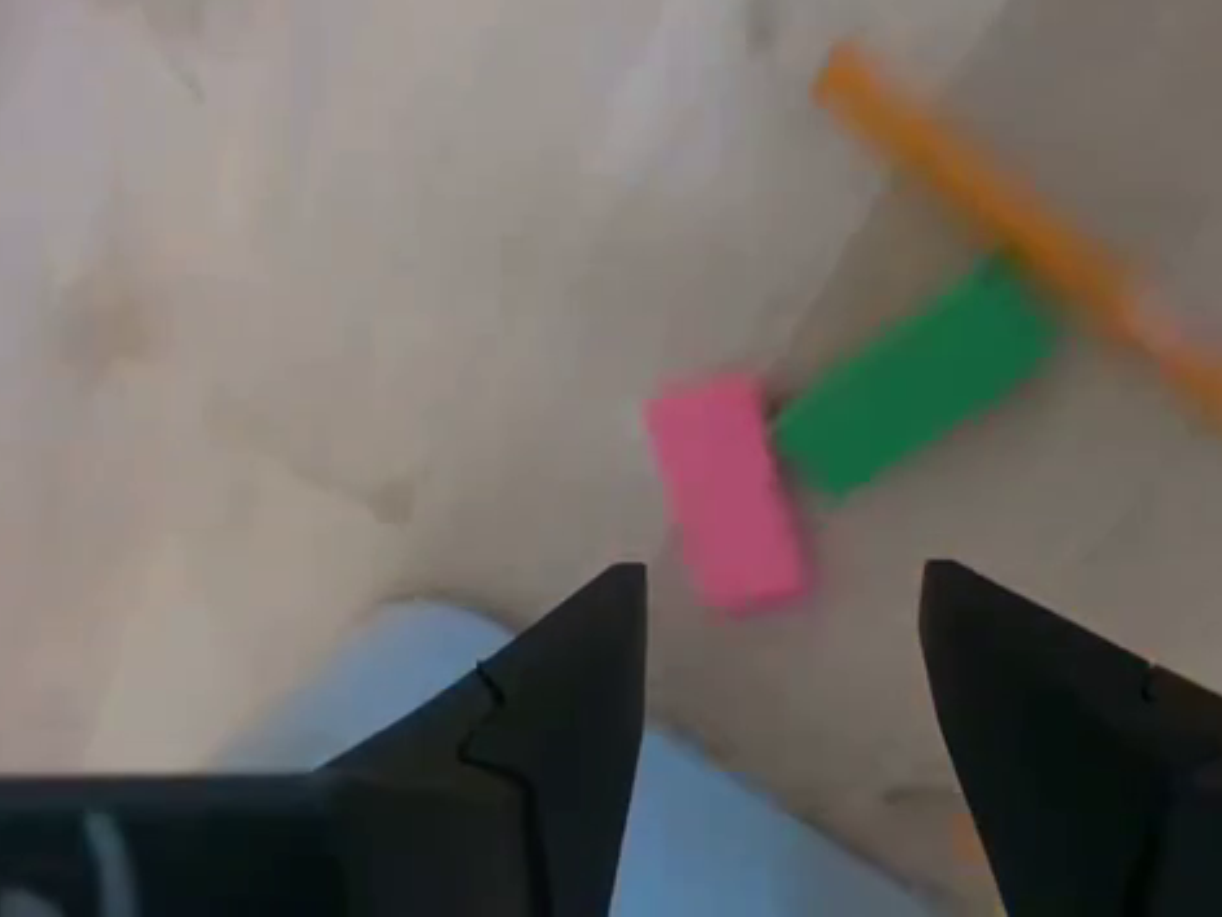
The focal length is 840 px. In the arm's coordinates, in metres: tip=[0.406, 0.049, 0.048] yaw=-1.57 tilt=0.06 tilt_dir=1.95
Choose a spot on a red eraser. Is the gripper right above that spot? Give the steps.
Red eraser: at (708, 420)
Going straight down, the gripper lands at: (780, 468)
Offset right in the image ≈ -0.013 m
Offset up in the image ≈ 0.009 m
Image right, in the arm's axes = (cos(yaw), sin(yaw)) = (cos(-1.57), sin(-1.57)) = (0.001, -1.000)
Image up, in the arm's axes = (-sin(yaw), cos(yaw)) = (1.000, 0.001)
Move = offset right × image right + offset up × image up = -0.013 × (0.001, -1.000) + 0.009 × (1.000, 0.001) = (0.009, 0.013) m
Target = tip + move = (0.406, 0.049) + (0.009, 0.013) = (0.415, 0.062) m
Length of the move = √(0.009² + 0.013²) = 0.016 m
Lined up (within 0.02 m)? 0.016 < 0.02, so yes
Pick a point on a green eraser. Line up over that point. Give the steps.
Green eraser: at (930, 374)
Going straight down, the gripper lands at: (780, 468)
Offset right in the image ≈ 0.026 m
Offset up in the image ≈ 0.019 m
Image right, in the arm's axes = (cos(yaw), sin(yaw)) = (cos(-1.57), sin(-1.57)) = (0.001, -1.000)
Image up, in the arm's axes = (-sin(yaw), cos(yaw)) = (1.000, 0.001)
Move = offset right × image right + offset up × image up = 0.026 × (0.001, -1.000) + 0.019 × (1.000, 0.001) = (0.019, -0.026) m
Target = tip + move = (0.406, 0.049) + (0.019, -0.026) = (0.425, 0.023) m
Length of the move = √(0.019² + (-0.026)²) = 0.032 m
Lined up already (within 0.02 m)? 0.032 ≥ 0.02, so no
